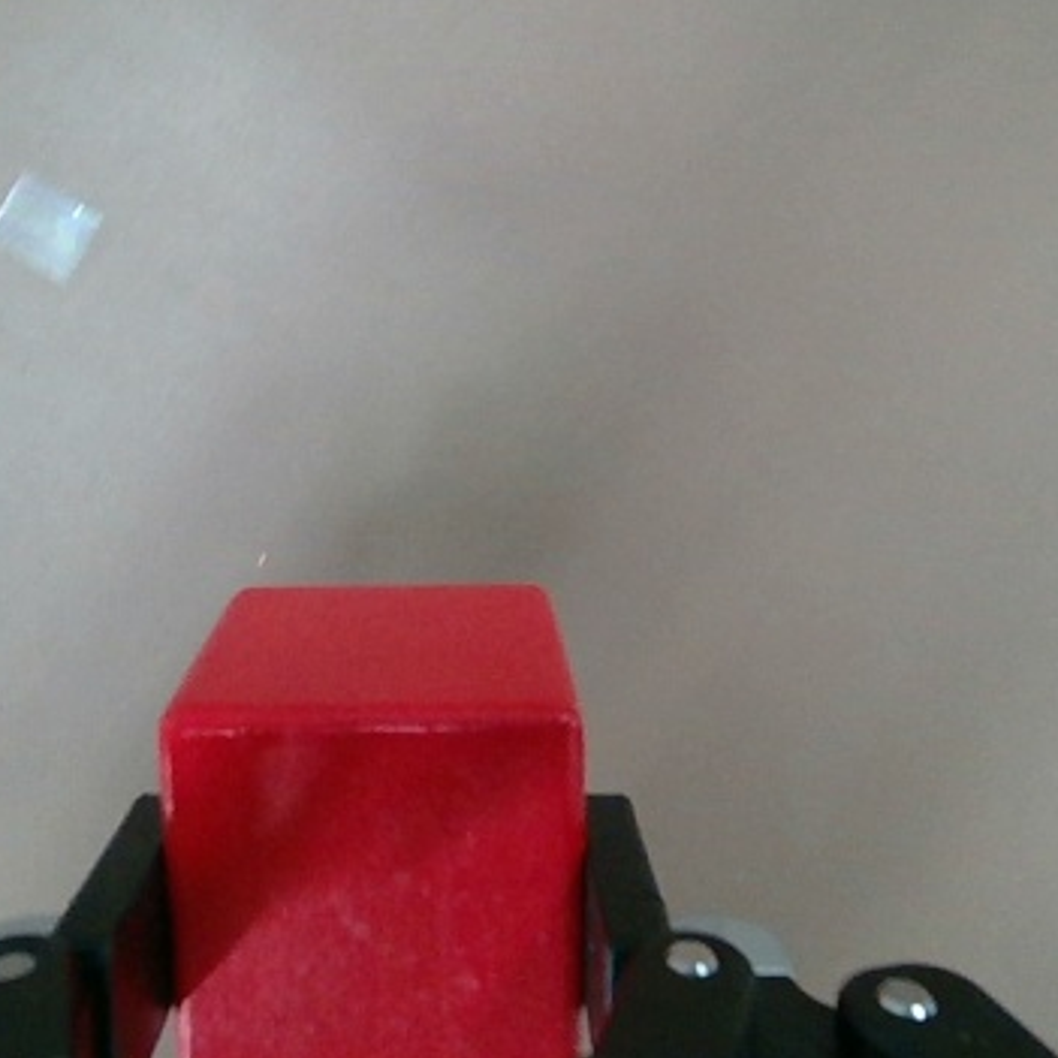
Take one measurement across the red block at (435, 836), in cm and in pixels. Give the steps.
True span ≈ 4.9 cm
Opposite edges: (165, 841), (587, 834)
Apparent span = sqrt((587 - 165)^2 + (841 - 834)^2) = 422 px
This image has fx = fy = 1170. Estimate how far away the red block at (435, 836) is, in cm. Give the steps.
Distance = focal length * true span / apparent span = 1170 * 4.9 / 422 = 13.6 cm
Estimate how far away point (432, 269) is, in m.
0.408
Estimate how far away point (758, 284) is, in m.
0.431
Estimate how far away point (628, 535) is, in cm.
42.6
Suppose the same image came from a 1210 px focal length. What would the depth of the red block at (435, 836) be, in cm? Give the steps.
Distance = focal length * true span / apparent span = 1210 * 4.9 / 422 = 14.0 cm
